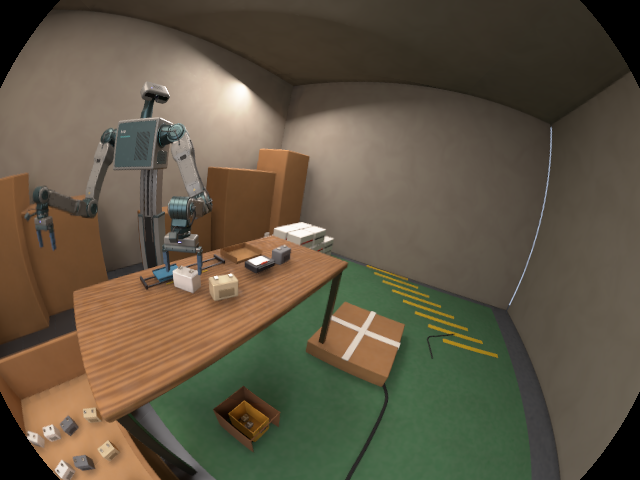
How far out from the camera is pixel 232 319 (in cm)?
61.0

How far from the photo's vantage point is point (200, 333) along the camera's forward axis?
51.3 cm

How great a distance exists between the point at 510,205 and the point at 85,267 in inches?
194.02

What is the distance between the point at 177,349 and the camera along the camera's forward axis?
429 millimetres

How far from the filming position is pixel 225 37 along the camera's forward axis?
1646mm

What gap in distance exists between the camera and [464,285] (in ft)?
8.684

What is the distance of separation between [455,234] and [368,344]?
213.3 cm

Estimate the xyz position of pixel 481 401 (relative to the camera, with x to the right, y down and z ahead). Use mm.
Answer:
(1234, 1234, 954)

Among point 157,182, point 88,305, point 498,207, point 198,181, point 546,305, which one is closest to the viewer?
point 88,305

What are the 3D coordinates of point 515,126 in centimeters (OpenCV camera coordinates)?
(279.1, -162.1, 181.0)

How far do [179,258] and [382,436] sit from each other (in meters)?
2.602

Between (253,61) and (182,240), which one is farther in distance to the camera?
(253,61)

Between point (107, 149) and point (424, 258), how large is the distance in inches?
141.06

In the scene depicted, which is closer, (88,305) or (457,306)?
(88,305)

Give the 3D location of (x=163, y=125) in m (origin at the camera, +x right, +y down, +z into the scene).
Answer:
(-0.801, -0.586, 0.773)

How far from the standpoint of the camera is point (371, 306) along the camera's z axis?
7.252 feet

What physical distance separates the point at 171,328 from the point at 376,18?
2.698m

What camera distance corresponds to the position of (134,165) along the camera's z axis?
744 mm

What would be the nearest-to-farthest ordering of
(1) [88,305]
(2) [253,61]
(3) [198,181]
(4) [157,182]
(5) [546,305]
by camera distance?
(1) [88,305] → (3) [198,181] → (4) [157,182] → (5) [546,305] → (2) [253,61]

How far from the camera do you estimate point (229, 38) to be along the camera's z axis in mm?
1684

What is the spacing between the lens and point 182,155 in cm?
81.4

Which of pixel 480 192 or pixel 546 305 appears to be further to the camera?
pixel 480 192

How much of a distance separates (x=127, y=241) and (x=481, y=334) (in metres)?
4.266
